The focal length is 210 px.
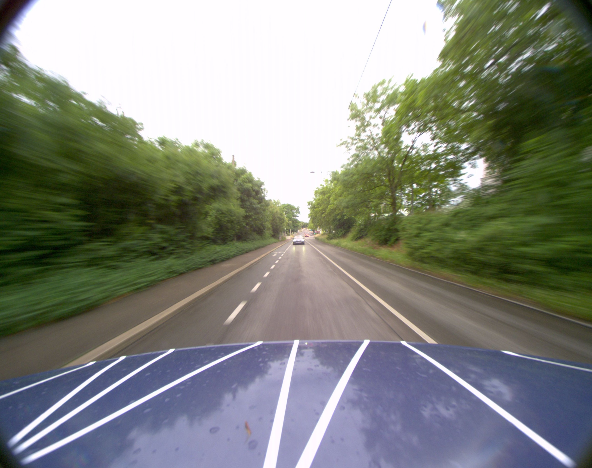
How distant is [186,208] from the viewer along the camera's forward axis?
870cm

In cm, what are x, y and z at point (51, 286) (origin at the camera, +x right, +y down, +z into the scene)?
(-499, 103, 423)

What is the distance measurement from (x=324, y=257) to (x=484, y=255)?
9.11 m

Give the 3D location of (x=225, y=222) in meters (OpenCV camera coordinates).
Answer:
(-4.45, -0.90, 12.98)

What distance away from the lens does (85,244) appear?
5.42 m

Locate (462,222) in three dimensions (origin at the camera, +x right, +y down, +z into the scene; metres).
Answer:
(6.85, -0.56, 8.62)

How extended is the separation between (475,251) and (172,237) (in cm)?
997

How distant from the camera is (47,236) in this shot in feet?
13.8

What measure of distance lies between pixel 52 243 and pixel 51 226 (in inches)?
28.1

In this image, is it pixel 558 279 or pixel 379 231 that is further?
pixel 379 231

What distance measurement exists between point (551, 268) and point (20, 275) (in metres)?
11.0

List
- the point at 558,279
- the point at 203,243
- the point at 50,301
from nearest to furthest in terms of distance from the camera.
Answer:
the point at 50,301 → the point at 558,279 → the point at 203,243

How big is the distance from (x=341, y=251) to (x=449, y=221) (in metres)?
11.8

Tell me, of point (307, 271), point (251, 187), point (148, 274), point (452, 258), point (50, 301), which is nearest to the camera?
point (50, 301)

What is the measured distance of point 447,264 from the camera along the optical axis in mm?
8150

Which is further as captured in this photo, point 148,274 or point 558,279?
point 148,274

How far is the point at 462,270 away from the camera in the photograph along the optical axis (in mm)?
7071

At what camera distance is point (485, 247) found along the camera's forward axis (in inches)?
226

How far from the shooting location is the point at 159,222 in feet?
29.1

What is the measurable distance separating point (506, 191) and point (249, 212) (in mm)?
16040

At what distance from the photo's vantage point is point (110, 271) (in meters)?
5.52

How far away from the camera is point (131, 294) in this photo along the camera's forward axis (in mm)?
5121

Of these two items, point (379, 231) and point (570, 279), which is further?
point (379, 231)
